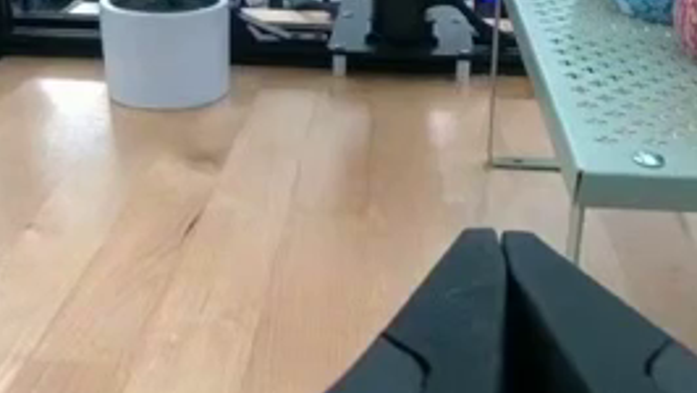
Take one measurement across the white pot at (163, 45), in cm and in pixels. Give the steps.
Real span ~ 8.9 cm
Opposite edges: (103, 48), (229, 48)
Span in pixels = 229 - 103 = 126 px
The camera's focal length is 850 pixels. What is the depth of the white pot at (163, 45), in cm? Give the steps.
Distance = focal length * real span / span in pixels = 850 * 8.9 / 126 = 60.0 cm
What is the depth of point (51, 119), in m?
0.609
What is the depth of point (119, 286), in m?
0.417
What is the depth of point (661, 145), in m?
0.264
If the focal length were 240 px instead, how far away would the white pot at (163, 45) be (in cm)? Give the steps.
Distance = focal length * real span / span in pixels = 240 * 8.9 / 126 = 17.0 cm
